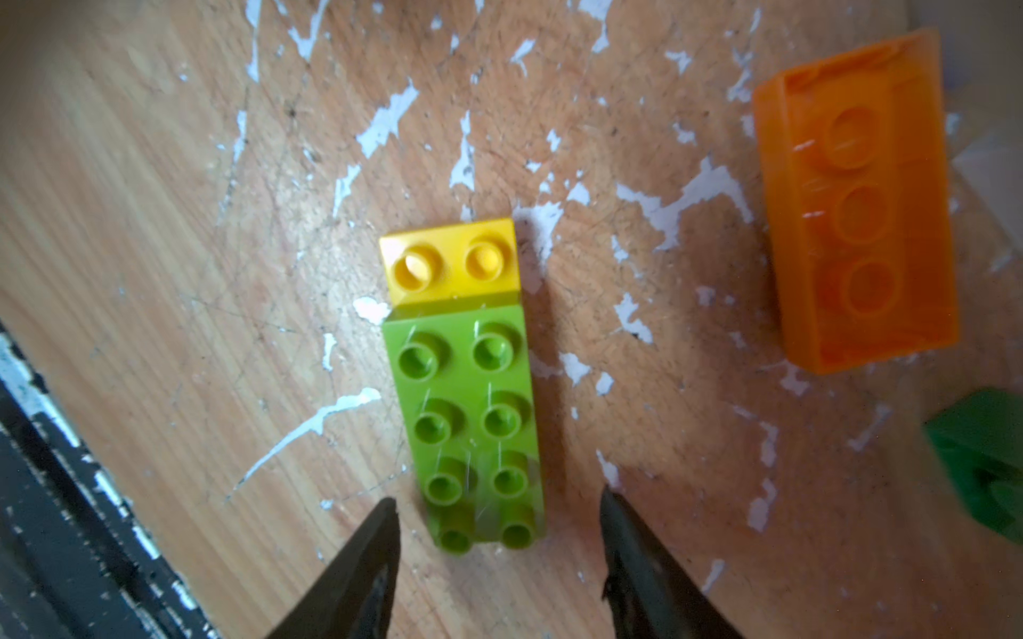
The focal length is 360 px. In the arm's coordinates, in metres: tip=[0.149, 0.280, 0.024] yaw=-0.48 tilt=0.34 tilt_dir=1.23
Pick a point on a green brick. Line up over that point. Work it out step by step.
Green brick: pixel (456, 342)
Spot straight below the gripper: (503, 515)
Offset right in the image ≈ -0.010 m
Offset up in the image ≈ 0.045 m
Image right, in the arm's axes = (cos(yaw), sin(yaw)) = (cos(-0.48), sin(-0.48)) = (0.887, -0.462)
Image up, in the arm's axes = (-sin(yaw), cos(yaw)) = (0.462, 0.887)
Move = offset right · image right + offset up · image up = -0.010 · (0.887, -0.462) + 0.045 · (0.462, 0.887) = (0.012, 0.045) m
Goal = tip + move = (0.149, 0.280) + (0.012, 0.045) = (0.161, 0.325) m
Distance to move = √(0.012² + 0.045²) = 0.047 m
Lined up already (within 0.02 m)? 0.047 ≥ 0.02, so no
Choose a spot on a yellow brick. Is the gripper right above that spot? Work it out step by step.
Yellow brick: pixel (460, 260)
Spot straight below the gripper: (503, 515)
Offset right in the image ≈ -0.011 m
Offset up in the image ≈ 0.062 m
Image right, in the arm's axes = (cos(yaw), sin(yaw)) = (cos(-0.48), sin(-0.48)) = (0.887, -0.462)
Image up, in the arm's axes = (-sin(yaw), cos(yaw)) = (0.462, 0.887)
Move = offset right · image right + offset up · image up = -0.011 · (0.887, -0.462) + 0.062 · (0.462, 0.887) = (0.019, 0.060) m
Goal = tip + move = (0.149, 0.280) + (0.019, 0.060) = (0.168, 0.340) m
Distance to move = √(0.019² + 0.060²) = 0.063 m
Lined up (within 0.02 m)? 0.063 ≥ 0.02, so no
